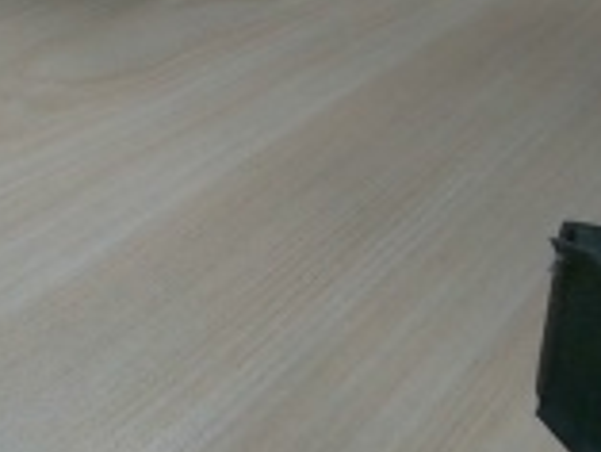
* **the surface at column 499, row 381 observed depth:** 20 centimeters
* **measured depth of the surface at column 384, row 316:** 21 centimeters
* **the surface at column 384, row 277 rearward offset from the surface at column 327, row 438:** 4 centimeters
* **the surface at column 388, row 262 depth (from camera):** 22 centimeters
